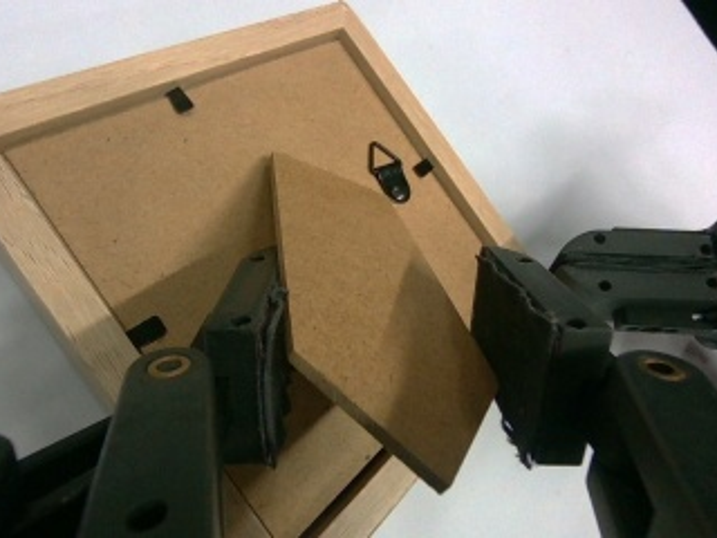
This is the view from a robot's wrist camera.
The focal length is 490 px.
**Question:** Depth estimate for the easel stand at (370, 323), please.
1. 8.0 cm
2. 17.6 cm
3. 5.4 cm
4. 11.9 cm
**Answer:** 1

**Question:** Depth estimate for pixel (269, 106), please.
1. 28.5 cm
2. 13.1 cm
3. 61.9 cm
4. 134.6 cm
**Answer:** 2

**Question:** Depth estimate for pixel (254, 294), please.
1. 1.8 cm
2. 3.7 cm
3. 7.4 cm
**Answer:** 3

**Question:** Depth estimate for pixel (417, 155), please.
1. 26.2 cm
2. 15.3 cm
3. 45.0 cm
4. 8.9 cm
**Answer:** 2

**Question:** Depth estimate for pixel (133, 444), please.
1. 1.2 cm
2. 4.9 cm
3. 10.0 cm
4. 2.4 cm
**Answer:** 2

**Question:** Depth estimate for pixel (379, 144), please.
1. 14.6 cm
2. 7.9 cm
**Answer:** 1

